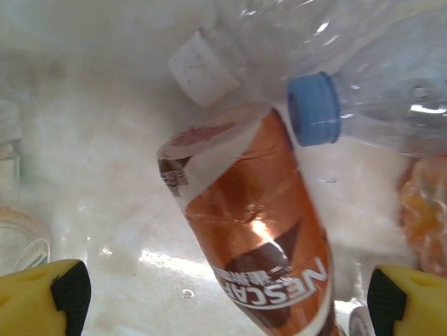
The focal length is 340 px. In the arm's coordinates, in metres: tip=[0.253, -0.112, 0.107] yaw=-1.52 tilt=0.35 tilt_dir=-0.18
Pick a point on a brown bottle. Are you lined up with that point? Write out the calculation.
Brown bottle: at (253, 247)
Spot straight below the gripper: (221, 237)
Gap right in the picture ≈ 0.012 m
Gap up in the picture ≈ -0.004 m
Picture right, in the arm's axes = (cos(yaw), sin(yaw)) = (cos(-1.52), sin(-1.52)) = (0.051, -0.999)
Picture up, in the arm's axes = (-sin(yaw), cos(yaw)) = (0.999, 0.051)
Move = gap right · picture right + gap up · picture up = 0.012 · (0.051, -0.999) + (-0.004) · (0.999, 0.051) = (-0.003, -0.012) m
New position = tip + move = (0.253, -0.112) + (-0.003, -0.012) = (0.250, -0.124) m
Length of the move = √((-0.003)² + (-0.012)²) = 0.012 m
Lined up (within 0.02 m)? 0.012 < 0.02, so yes
